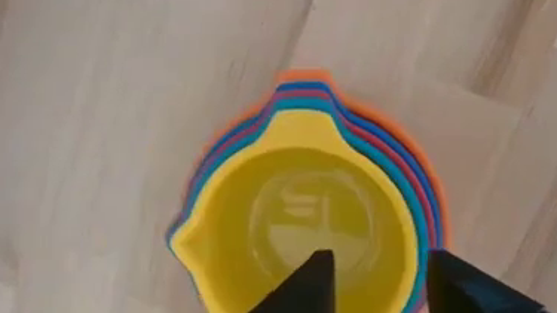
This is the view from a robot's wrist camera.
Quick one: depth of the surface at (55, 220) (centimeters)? Around 23.5 centimeters.
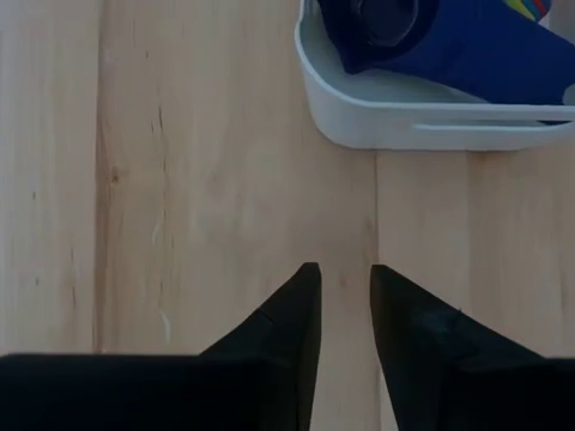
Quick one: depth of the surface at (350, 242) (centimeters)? Around 18.9 centimeters.
